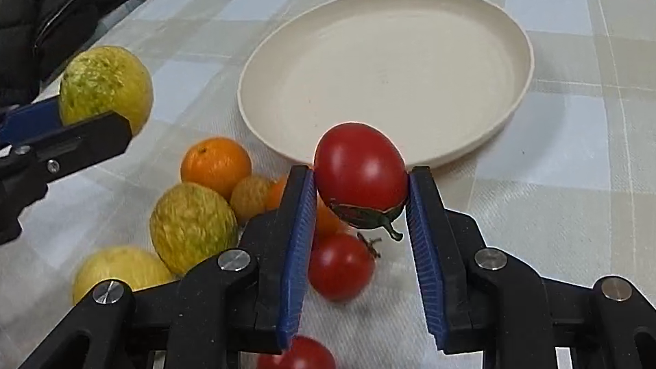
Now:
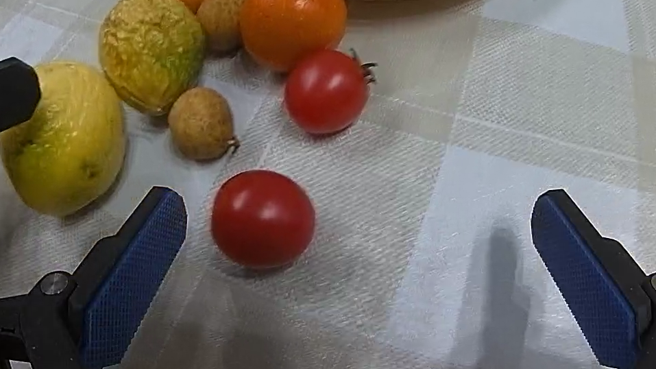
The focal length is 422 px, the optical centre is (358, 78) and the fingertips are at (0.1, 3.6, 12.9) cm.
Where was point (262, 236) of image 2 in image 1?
out of view
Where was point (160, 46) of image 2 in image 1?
[199, 238]
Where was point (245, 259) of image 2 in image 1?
out of view
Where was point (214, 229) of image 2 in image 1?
out of view
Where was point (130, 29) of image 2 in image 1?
[173, 224]
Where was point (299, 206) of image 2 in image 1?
[323, 359]
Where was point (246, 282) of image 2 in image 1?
out of view
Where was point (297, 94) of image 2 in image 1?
[317, 272]
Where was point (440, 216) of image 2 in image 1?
[435, 358]
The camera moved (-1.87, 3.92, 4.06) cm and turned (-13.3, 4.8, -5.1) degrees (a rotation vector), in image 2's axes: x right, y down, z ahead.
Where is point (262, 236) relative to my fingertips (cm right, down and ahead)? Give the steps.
Same point in image 1: out of view, so can't triangulate
Estimated depth: about 11.8 cm
Right of the camera: about -2.9 cm
Down from the camera: about 4.8 cm
Offset = (right, down, depth) - fingertips = (-2.9, 4.8, 11.8) - (0.1, 3.6, 12.9) = (-3.0, 1.2, -1.1) cm
Between the fingers? maybe
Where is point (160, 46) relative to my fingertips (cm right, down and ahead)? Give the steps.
Same point in image 1: (199, 238)
Lens distortion: too large to triangulate
Estimated depth: about 15.7 cm
Right of the camera: about -8.1 cm
Down from the camera: about -1.3 cm
Offset = (right, down, depth) - fingertips = (-8.1, -1.3, 15.7) - (0.1, 3.6, 12.9) = (-8.2, -4.9, 2.8) cm
Between the fingers? no
